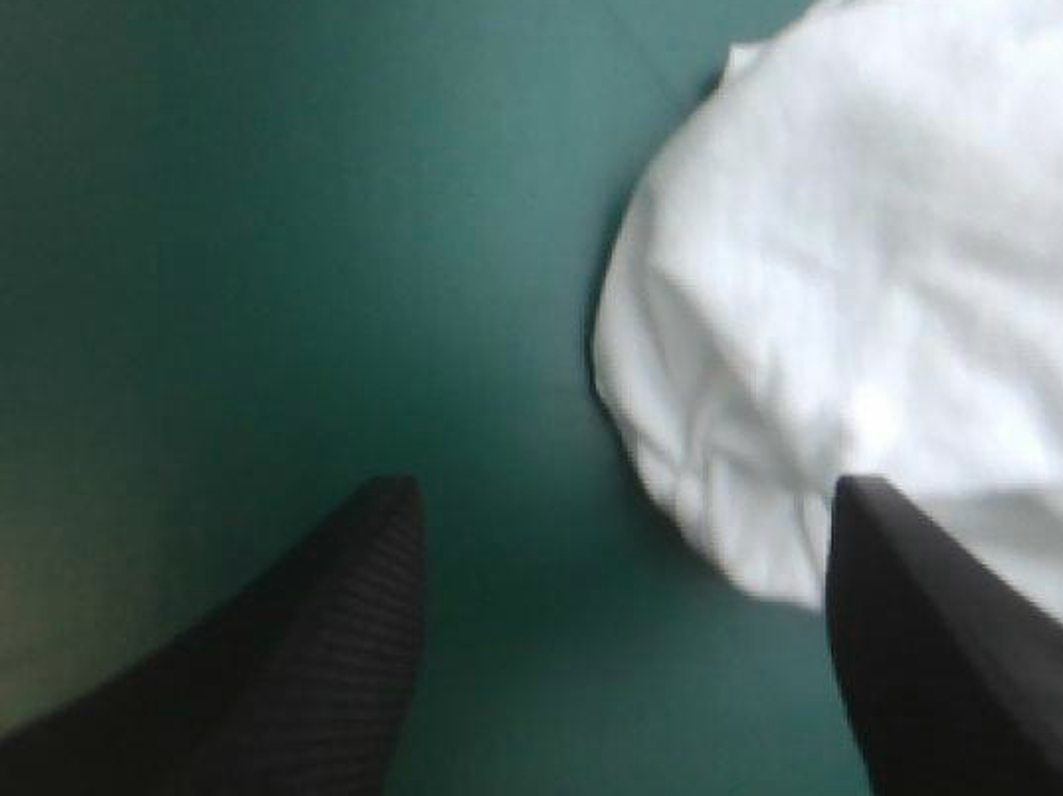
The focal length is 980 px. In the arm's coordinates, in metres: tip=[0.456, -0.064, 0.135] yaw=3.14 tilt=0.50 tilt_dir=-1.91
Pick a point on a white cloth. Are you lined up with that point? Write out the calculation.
White cloth: at (947, 248)
Going straight down, the gripper lands at: (581, 501)
Gap right in the picture ≈ 0.058 m
Gap up in the picture ≈ 0.041 m
Picture right, in the arm's axes = (cos(yaw), sin(yaw)) = (cos(3.14), sin(3.14)) = (-1.000, 0.002)
Picture up, in the arm's axes = (-sin(yaw), cos(yaw)) = (-0.002, -1.000)
Move = gap right · picture right + gap up · picture up = 0.058 · (-1.000, 0.002) + 0.041 · (-0.002, -1.000) = (-0.058, -0.041) m
Goal = tip + move = (0.456, -0.064) + (-0.058, -0.041) = (0.398, -0.105) m
Distance to move = √((-0.058)² + (-0.041)²) = 0.071 m
Lined up (within 0.02 m)? 0.071 ≥ 0.02, so no
